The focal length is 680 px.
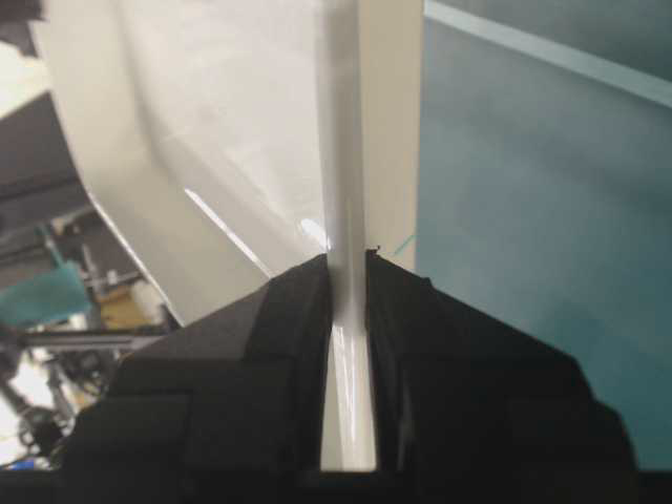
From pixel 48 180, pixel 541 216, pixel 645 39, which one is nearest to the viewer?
pixel 645 39

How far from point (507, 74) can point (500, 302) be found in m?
0.17

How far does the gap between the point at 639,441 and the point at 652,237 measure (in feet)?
0.47

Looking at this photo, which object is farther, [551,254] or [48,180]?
[48,180]

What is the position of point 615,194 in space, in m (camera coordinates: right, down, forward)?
(0.166, -0.039, 0.398)

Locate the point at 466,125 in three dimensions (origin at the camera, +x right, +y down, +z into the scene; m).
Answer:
(0.097, -0.099, 0.493)

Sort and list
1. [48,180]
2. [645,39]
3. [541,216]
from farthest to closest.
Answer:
[48,180]
[541,216]
[645,39]

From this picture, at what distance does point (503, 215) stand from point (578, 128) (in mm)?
95

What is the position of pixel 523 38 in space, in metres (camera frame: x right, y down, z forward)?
(0.120, -0.140, 0.427)

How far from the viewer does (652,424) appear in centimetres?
43.1

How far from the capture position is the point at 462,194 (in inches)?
20.59

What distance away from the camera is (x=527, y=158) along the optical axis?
17.76 inches

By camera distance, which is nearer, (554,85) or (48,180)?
(554,85)

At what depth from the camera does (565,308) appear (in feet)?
1.53

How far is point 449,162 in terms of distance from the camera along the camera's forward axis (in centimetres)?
52.3

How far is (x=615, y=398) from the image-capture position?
451 mm

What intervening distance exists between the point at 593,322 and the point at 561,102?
144 millimetres

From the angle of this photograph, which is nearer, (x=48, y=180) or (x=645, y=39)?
(x=645, y=39)

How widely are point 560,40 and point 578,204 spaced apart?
0.325 ft

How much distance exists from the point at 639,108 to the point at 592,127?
0.113 ft

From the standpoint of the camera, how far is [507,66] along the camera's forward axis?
1.462ft

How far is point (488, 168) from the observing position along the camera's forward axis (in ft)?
1.60

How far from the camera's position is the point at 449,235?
0.55 metres
